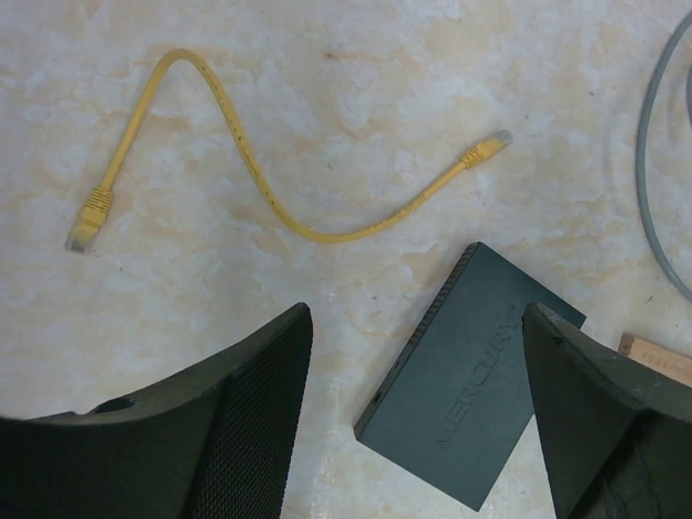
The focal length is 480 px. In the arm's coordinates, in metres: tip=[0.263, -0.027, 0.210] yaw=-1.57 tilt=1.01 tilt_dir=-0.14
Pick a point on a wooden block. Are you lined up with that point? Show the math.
Wooden block: at (648, 350)
Where the gripper would land if it went straight down: (357, 315)
Offset right in the image: about 0.228 m
Offset up in the image: about -0.027 m
Image right, in the arm's axes = (cos(yaw), sin(yaw)) = (cos(-1.57), sin(-1.57)) = (0.001, -1.000)
Image up, in the arm's axes = (-sin(yaw), cos(yaw)) = (1.000, 0.001)
Move = offset right * image right + offset up * image up = 0.228 * (0.001, -1.000) + (-0.027) * (1.000, 0.001) = (-0.027, -0.228) m
Goal = tip + move = (0.263, -0.027) + (-0.027, -0.228) = (0.236, -0.255) m
Length of the move = sqrt((-0.027)^2 + (-0.228)^2) = 0.230 m
Lined up (within 0.02 m)? 0.230 >= 0.02, so no
